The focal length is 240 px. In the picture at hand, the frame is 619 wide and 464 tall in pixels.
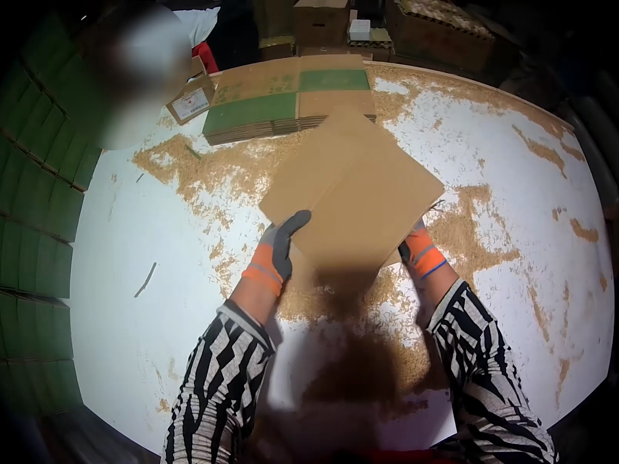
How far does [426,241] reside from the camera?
0.37m

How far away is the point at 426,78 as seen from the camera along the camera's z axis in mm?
614

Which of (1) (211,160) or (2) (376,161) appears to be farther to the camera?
(1) (211,160)

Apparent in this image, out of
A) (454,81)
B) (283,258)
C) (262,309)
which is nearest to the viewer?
(262,309)

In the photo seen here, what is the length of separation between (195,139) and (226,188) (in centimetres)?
23.2

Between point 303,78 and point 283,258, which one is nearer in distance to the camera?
point 283,258

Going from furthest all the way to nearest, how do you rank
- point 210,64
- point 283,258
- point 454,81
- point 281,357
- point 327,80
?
point 210,64 > point 454,81 > point 327,80 > point 281,357 > point 283,258

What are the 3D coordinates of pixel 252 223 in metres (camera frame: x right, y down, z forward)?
(-0.124, -0.018, 0.509)

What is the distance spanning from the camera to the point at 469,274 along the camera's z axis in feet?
1.42

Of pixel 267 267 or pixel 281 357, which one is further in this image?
pixel 281 357

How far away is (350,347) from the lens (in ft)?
1.38

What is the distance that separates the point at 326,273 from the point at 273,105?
43.3 centimetres

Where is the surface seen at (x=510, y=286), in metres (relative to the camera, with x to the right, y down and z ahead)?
(0.487, 0.132, 0.416)

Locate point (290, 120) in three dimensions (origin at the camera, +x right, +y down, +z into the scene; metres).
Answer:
(-0.049, -0.266, 0.523)

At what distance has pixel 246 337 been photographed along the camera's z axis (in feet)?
0.96

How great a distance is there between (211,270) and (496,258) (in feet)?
2.16

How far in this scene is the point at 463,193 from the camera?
19.17 inches

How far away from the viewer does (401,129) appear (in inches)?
21.86

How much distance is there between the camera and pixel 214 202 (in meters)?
0.54

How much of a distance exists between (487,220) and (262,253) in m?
0.52

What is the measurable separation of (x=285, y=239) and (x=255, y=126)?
336mm

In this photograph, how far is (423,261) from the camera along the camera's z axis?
35.1 cm

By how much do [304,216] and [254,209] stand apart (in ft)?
0.57
